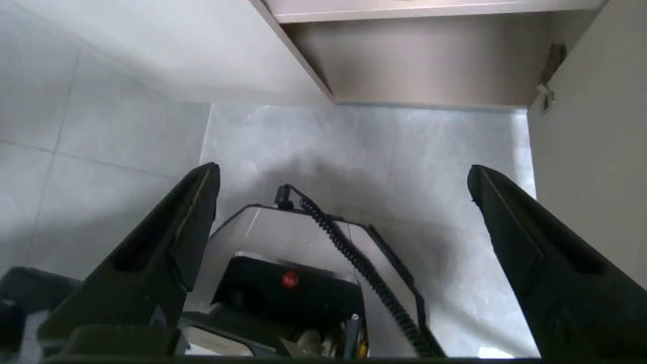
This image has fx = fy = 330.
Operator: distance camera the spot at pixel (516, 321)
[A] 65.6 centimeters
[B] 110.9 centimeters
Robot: [A]
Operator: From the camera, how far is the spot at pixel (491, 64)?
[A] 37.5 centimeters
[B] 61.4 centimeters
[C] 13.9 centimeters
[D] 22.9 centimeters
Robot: [B]
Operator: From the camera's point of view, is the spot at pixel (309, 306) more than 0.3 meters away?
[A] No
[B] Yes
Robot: [B]
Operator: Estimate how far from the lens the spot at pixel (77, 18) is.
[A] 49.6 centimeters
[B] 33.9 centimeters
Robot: [A]
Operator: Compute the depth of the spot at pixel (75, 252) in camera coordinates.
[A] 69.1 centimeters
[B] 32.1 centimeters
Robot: [A]
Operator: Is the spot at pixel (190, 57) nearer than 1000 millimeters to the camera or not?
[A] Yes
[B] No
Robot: [A]
